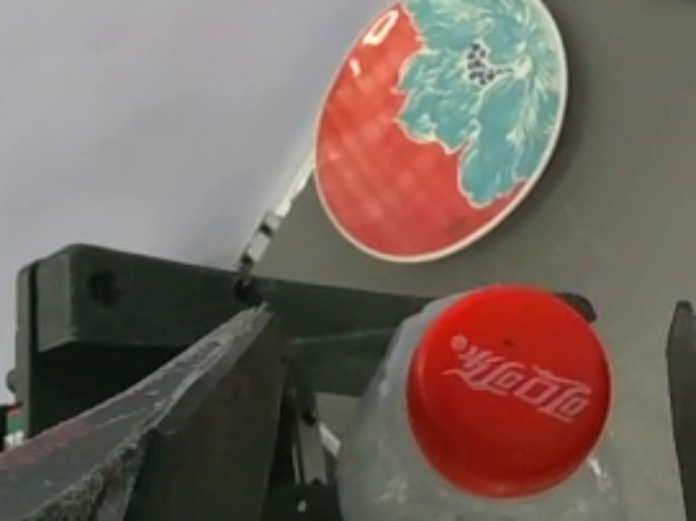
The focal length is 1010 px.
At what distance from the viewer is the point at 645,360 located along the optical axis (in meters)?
0.58

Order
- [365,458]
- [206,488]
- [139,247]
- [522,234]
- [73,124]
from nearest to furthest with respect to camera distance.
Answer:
[206,488] < [365,458] < [522,234] < [73,124] < [139,247]

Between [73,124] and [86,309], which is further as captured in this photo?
[73,124]

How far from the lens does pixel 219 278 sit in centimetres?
23.4

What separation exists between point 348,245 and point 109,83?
21.0cm

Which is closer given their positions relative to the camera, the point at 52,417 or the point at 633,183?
the point at 52,417

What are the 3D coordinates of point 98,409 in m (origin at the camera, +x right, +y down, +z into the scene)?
(-0.025, 0.015, 0.108)

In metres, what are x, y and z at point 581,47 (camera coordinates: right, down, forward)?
(0.159, -0.146, 0.668)

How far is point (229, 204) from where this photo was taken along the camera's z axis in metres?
0.87

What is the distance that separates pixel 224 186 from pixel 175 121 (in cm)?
7.9

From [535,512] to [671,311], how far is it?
1.385 feet

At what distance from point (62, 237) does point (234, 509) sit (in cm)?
70.8

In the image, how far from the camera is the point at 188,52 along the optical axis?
784mm

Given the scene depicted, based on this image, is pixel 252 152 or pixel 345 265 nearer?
pixel 345 265

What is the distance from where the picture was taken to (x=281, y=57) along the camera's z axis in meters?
0.83

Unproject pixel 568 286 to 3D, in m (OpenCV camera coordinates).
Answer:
(0.140, 0.016, 0.627)

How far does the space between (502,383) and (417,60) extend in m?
0.63

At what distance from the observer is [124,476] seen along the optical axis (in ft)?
0.30

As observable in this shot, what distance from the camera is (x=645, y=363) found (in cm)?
58.1

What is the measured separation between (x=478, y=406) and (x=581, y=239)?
1.654 ft

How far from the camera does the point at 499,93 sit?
692mm

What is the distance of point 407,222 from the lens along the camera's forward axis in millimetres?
711

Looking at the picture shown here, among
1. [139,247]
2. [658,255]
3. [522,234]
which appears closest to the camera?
[658,255]
